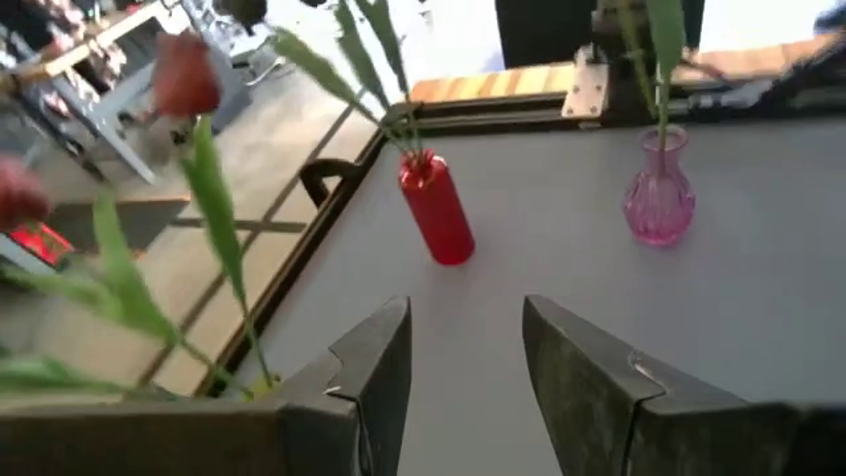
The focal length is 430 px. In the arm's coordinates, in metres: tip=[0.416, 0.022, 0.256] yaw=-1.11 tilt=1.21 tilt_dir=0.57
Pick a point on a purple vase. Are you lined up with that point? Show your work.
Purple vase: pixel (658, 204)
Spot straight below the gripper: below the picture
Offset right in the picture ~ 0.146 m
Offset up in the picture ~ 0.232 m
Picture right, in the arm's axes = (cos(yaw), sin(yaw)) = (cos(-1.11), sin(-1.11)) = (0.445, -0.896)
Picture up, in the arm's axes = (-sin(yaw), cos(yaw)) = (0.896, 0.445)
Move = offset right * picture right + offset up * picture up = 0.146 * (0.445, -0.896) + 0.232 * (0.896, 0.445) = (0.273, -0.028) m
Goal = tip + move = (0.416, 0.022) + (0.273, -0.028) = (0.689, -0.006) m
Distance to move = sqrt(0.273**2 + (-0.028)**2) = 0.274 m
Lined up (within 0.02 m)? 0.274 >= 0.02, so no
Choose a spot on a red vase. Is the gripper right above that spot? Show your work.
Red vase: pixel (427, 185)
Spot straight below the gripper: below the picture
Offset right in the picture ~ -0.050 m
Offset up in the picture ~ 0.267 m
Picture right, in the arm's axes = (cos(yaw), sin(yaw)) = (cos(-1.11), sin(-1.11)) = (0.445, -0.896)
Picture up, in the arm's axes = (-sin(yaw), cos(yaw)) = (0.896, 0.445)
Move = offset right * picture right + offset up * picture up = -0.050 * (0.445, -0.896) + 0.267 * (0.896, 0.445) = (0.217, 0.164) m
Goal = tip + move = (0.416, 0.022) + (0.217, 0.164) = (0.633, 0.186) m
Distance to move = sqrt(0.217**2 + 0.164**2) = 0.272 m
Lined up (within 0.02 m)? 0.272 >= 0.02, so no
